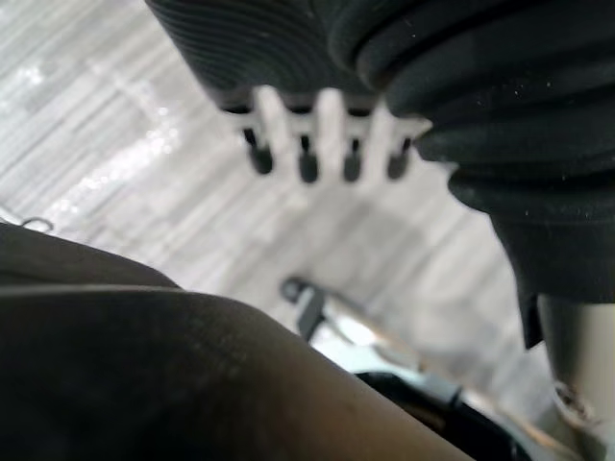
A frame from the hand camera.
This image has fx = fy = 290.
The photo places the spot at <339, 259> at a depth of 58 cm.
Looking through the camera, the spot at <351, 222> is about 59 cm away.
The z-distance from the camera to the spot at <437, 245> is 60 cm.
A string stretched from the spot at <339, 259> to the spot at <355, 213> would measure 10 cm.
